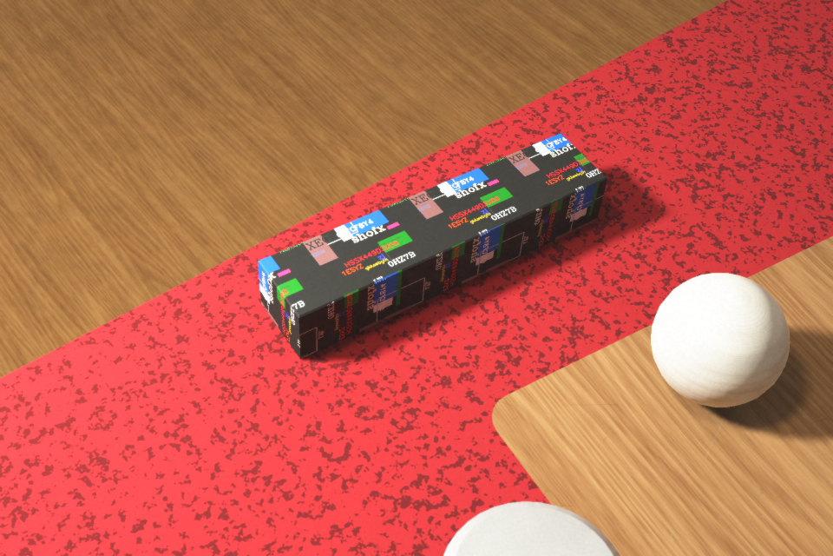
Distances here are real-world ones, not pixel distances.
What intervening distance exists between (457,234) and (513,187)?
0.049 meters

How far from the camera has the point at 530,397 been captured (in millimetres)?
570

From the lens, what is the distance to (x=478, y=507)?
0.528m

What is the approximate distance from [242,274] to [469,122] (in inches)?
59.75

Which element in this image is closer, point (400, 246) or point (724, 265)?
point (400, 246)

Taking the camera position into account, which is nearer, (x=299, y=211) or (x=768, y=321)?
(x=768, y=321)

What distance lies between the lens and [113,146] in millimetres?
1995

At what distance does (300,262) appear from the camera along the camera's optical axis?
57.3 cm

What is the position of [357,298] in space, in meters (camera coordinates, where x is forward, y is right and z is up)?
(0.568, -0.030, -0.010)

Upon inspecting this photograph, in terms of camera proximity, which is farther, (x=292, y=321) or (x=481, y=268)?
(x=481, y=268)

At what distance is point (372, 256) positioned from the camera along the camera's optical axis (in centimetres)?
57.9

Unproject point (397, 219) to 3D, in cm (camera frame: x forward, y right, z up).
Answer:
(59.7, -1.0, 3.1)

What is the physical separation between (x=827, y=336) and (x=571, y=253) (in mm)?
145

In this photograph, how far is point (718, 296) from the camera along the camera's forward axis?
53.4cm

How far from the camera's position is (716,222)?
2.161ft

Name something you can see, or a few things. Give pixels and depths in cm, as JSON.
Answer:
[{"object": "ball", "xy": [720, 340], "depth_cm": 52.6}]

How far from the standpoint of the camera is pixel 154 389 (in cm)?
56.1

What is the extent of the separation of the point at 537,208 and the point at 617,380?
0.102 metres
